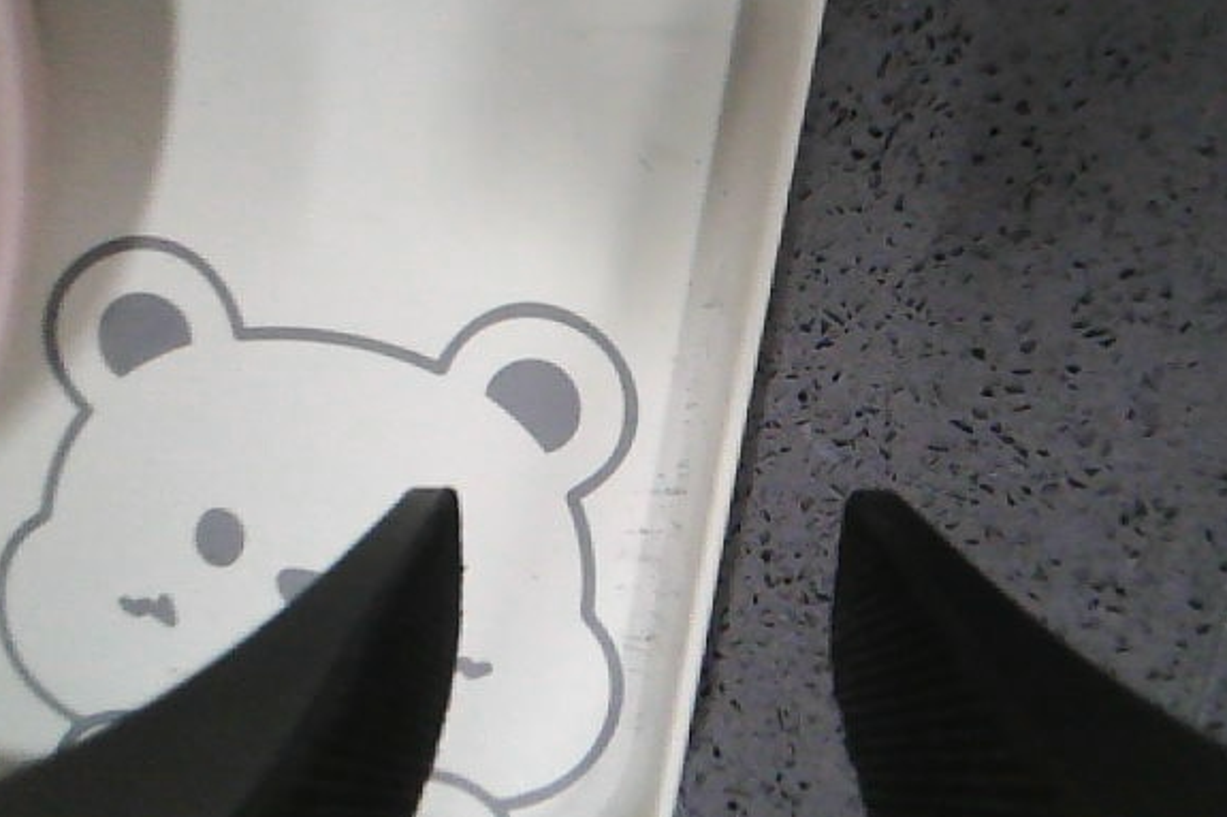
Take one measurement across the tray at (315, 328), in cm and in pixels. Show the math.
Physical size ~ 13.3 cm
Edges: (14, 322), (756, 338)
Size in pixels = sqrt((756 - 14)**2 + (338 - 322)**2) = 742 px
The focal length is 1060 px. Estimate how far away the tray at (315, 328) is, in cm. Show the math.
Depth = focal length * physical size / size in pixels = 1060 * 13.3 / 742 = 19.0 cm
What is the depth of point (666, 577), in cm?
19.0
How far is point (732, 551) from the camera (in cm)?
18.9
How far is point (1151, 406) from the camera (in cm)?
18.2
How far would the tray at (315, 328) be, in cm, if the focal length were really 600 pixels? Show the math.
Depth = focal length * physical size / size in pixels = 600 * 13.3 / 742 = 10.8 cm
